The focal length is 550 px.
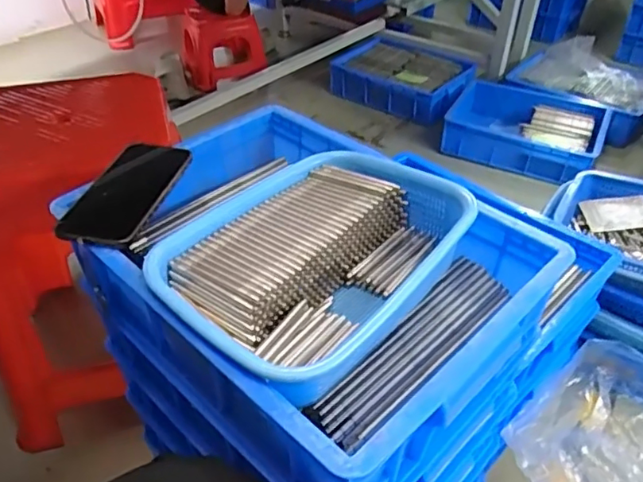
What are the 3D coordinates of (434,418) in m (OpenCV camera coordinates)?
(0.082, 0.129, 0.397)

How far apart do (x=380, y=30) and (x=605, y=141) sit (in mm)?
889

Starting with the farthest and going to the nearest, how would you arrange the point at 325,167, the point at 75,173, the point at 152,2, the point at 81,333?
the point at 152,2
the point at 81,333
the point at 75,173
the point at 325,167

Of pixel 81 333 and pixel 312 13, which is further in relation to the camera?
pixel 312 13

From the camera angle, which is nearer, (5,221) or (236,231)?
(236,231)

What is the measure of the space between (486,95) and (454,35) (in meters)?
0.765

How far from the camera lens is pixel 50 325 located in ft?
3.709

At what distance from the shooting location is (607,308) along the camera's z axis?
0.887 meters

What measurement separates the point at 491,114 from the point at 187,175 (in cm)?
129.4

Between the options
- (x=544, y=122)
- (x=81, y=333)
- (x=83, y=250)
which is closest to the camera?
(x=83, y=250)

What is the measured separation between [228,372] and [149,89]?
0.600 m

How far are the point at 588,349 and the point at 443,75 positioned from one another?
1.179 m

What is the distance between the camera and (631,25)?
6.537ft

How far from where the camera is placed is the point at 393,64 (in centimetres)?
193.2

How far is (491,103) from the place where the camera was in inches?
67.22

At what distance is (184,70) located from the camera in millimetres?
1862

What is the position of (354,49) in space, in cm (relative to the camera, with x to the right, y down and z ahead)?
(11.4, -66.0, 193.5)

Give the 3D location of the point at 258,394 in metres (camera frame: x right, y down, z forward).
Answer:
(-0.044, 0.106, 0.376)

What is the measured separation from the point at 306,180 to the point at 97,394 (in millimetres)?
488

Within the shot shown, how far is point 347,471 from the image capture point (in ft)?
1.089

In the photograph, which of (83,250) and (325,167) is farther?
(325,167)

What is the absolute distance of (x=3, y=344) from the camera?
28.90 inches

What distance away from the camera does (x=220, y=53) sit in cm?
205.8
